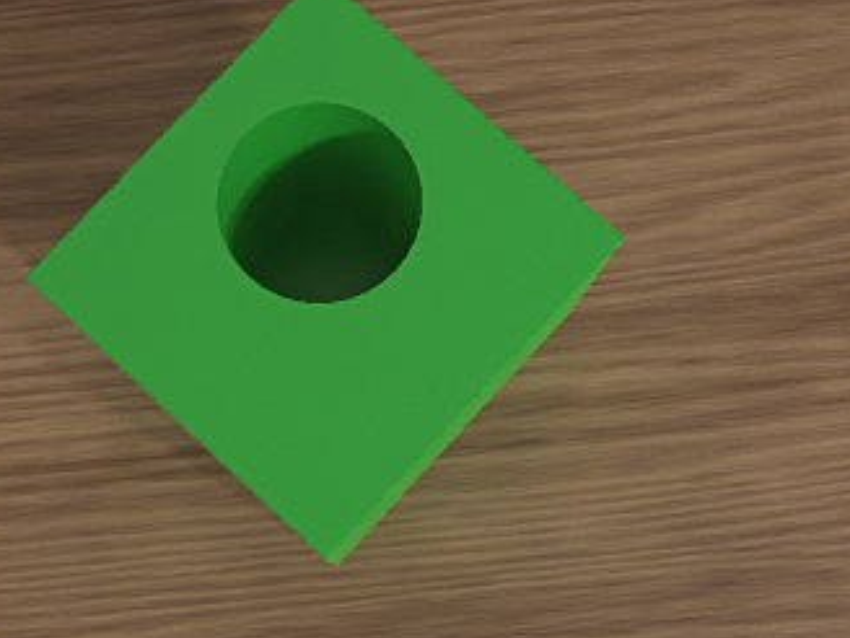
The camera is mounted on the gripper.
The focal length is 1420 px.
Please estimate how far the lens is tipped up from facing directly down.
Approx. 10 degrees
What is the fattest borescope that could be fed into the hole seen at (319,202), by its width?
Approx. 37 millimeters
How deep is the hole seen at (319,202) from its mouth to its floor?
Approx. 73 millimeters
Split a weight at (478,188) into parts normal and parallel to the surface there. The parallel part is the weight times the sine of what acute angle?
Approx. 0 degrees
